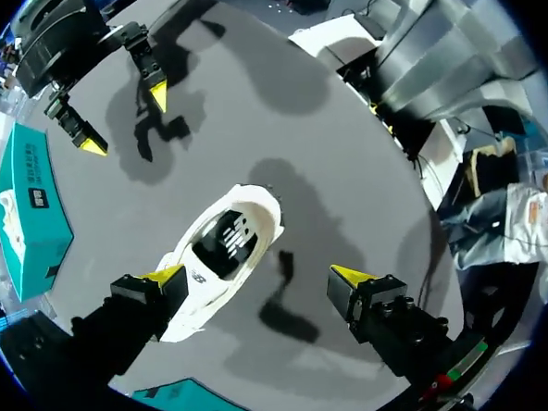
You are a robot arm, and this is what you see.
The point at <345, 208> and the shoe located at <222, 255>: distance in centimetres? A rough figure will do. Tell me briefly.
It comes to 19 centimetres.

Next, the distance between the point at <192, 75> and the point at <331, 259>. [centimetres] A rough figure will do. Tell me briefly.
Just about 39 centimetres.

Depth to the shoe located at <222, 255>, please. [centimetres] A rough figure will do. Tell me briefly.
24 centimetres.

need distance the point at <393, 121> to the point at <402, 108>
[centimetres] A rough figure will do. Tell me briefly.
It's about 8 centimetres.

